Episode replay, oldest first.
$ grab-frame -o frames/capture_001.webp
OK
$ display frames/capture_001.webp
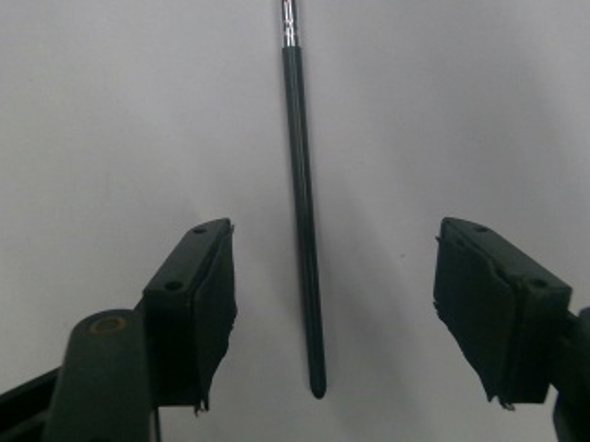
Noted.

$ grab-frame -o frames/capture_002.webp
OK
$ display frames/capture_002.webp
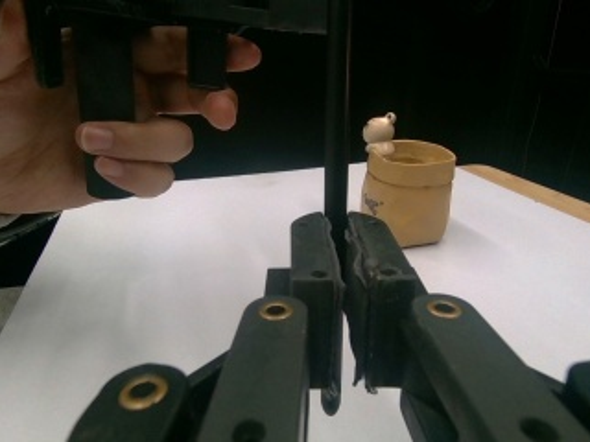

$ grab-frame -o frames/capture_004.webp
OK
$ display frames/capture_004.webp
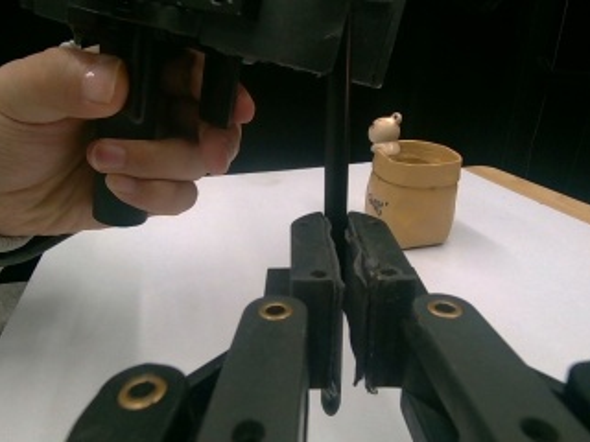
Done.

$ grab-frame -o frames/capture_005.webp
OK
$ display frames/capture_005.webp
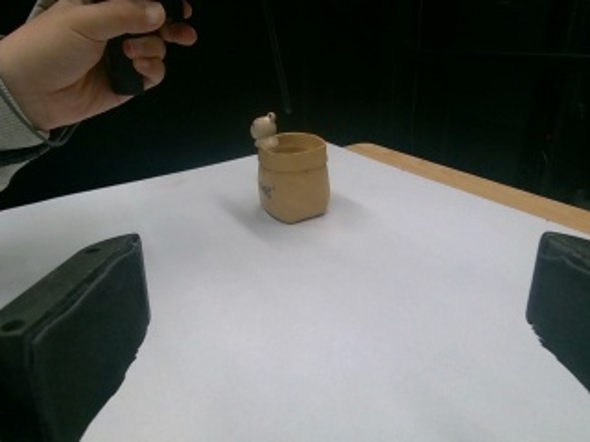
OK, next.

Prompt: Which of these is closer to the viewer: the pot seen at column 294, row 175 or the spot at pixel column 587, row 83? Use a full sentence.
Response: Of the two, the pot seen at column 294, row 175 and the spot at pixel column 587, row 83, the one nearest the camera is the pot seen at column 294, row 175.

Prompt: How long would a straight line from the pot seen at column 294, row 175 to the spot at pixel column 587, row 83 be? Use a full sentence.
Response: A string stretched from the pot seen at column 294, row 175 to the spot at pixel column 587, row 83 would measure 142.7 cm.

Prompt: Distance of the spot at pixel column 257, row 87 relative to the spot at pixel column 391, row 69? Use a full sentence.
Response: The distance separating the spot at pixel column 391, row 69 and the spot at pixel column 257, row 87 is roughly 54.1 cm.

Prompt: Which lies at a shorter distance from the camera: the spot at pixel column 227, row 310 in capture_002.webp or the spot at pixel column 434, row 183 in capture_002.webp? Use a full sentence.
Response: Between the spot at pixel column 434, row 183 in capture_002.webp and the spot at pixel column 227, row 310 in capture_002.webp, the nearer to the camera turns out to be the spot at pixel column 227, row 310 in capture_002.webp.

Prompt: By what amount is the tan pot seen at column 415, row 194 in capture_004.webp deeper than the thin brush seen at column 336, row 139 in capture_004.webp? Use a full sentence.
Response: Taking the thin brush seen at column 336, row 139 in capture_004.webp as the reference, the tan pot seen at column 415, row 194 in capture_004.webp is farther away by 23.8 cm.

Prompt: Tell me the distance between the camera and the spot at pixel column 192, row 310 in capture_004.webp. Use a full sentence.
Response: The depth at the spot at pixel column 192, row 310 in capture_004.webp is 26.6 cm.

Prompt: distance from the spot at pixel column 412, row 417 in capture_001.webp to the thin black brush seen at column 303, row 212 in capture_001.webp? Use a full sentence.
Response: The spot at pixel column 412, row 417 in capture_001.webp and the thin black brush seen at column 303, row 212 in capture_001.webp are 8.8 cm apart.

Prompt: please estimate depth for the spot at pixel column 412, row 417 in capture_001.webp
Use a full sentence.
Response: The z-distance from the camera to the spot at pixel column 412, row 417 in capture_001.webp is 14.9 cm.

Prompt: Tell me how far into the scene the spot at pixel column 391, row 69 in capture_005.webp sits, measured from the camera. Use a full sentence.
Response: The range from the camera to the spot at pixel column 391, row 69 in capture_005.webp is 142.9 cm.

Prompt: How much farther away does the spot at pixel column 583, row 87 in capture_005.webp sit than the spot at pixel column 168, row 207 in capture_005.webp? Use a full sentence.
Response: How much farther the spot at pixel column 583, row 87 in capture_005.webp is than the spot at pixel column 168, row 207 in capture_005.webp from the camera: 83.8 cm.

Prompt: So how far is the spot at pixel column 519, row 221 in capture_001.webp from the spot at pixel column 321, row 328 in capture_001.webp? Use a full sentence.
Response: The real-world distance between the spot at pixel column 519, row 221 in capture_001.webp and the spot at pixel column 321, row 328 in capture_001.webp is approximately 7.9 cm.

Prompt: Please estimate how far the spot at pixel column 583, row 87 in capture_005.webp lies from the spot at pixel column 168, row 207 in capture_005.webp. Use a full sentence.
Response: A string stretched from the spot at pixel column 583, row 87 in capture_005.webp to the spot at pixel column 168, row 207 in capture_005.webp would measure 145.8 cm.

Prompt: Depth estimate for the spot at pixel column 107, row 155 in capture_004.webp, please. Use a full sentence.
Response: The z-distance from the camera to the spot at pixel column 107, row 155 in capture_004.webp is 16.9 cm.

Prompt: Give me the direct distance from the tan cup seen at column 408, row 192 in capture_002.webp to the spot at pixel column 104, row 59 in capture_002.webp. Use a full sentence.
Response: The direct distance between the tan cup seen at column 408, row 192 in capture_002.webp and the spot at pixel column 104, row 59 in capture_002.webp works out to 23.2 cm.

